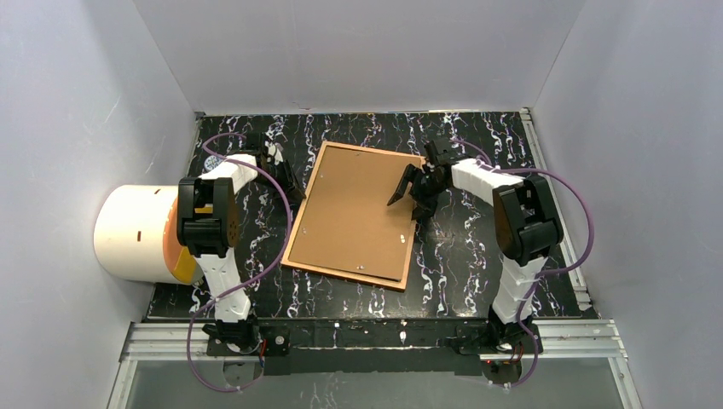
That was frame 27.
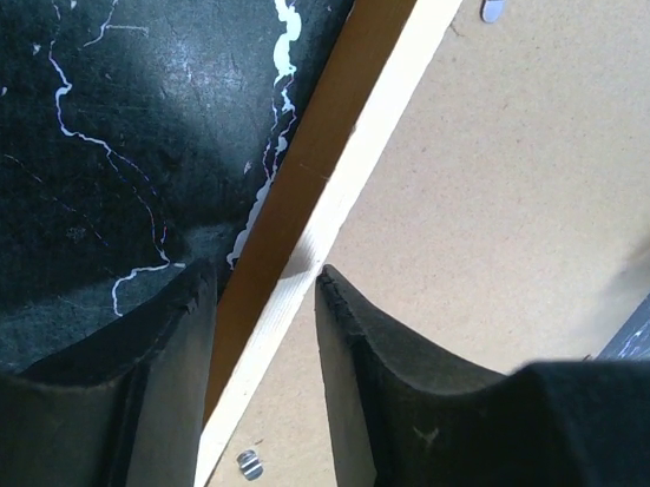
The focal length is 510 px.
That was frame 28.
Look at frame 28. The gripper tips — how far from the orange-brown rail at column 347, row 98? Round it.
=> Roughly 0.05 m.
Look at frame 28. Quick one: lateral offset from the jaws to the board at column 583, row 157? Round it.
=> 0.14 m to the right.
